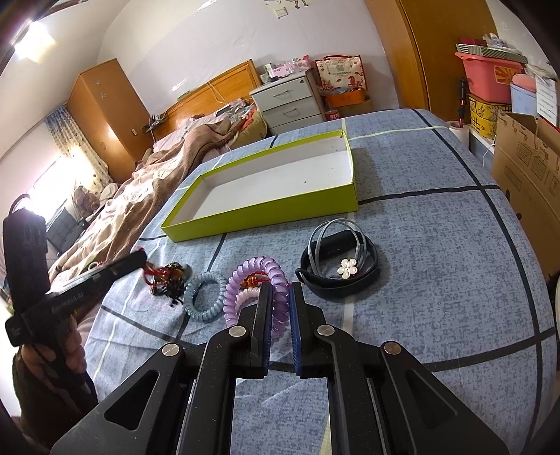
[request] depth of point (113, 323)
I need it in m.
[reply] 0.236 m
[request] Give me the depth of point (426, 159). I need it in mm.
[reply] 211 mm
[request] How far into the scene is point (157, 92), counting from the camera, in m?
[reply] 1.728 m
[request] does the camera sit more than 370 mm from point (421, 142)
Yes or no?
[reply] No
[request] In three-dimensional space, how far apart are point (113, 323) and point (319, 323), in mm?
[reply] 324 mm
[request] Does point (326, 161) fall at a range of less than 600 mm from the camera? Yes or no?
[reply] Yes
